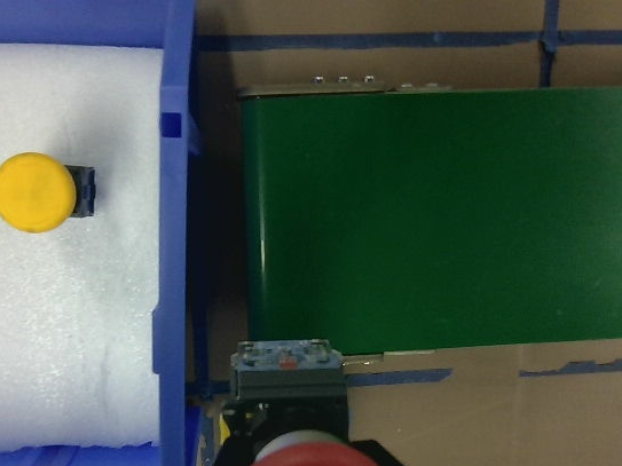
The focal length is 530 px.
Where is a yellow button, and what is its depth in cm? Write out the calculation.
Pixel: (32, 191)
Endpoints: (33, 152), (33, 231)
Span in pixels = 231 - 152 = 79 px
Actual span ~ 4.1 cm
Depth = focal length * actual span / span in pixels = 530 * 4.1 / 79 = 27.5 cm
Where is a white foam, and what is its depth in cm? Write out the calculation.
Pixel: (32, 321)
Endpoints: (26, 45), (26, 444)
Span in pixels = 444 - 45 = 399 px
Actual span ~ 23.7 cm
Depth = focal length * actual span / span in pixels = 530 * 23.7 / 399 = 31.5 cm
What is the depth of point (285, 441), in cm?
13.4
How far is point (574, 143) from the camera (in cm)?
27.6
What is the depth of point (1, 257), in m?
0.31
